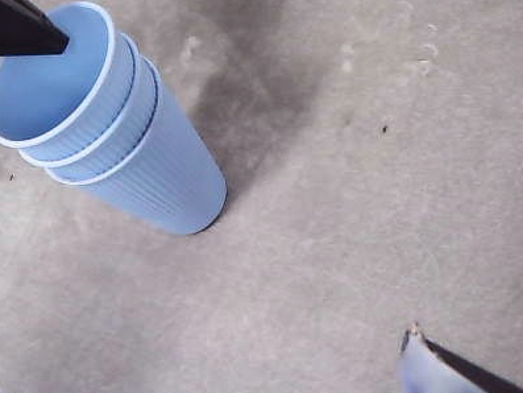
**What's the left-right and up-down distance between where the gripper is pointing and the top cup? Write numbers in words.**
Eight centimetres to the left, two centimetres up.

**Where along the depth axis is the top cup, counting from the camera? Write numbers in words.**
Thirty-two centimetres.

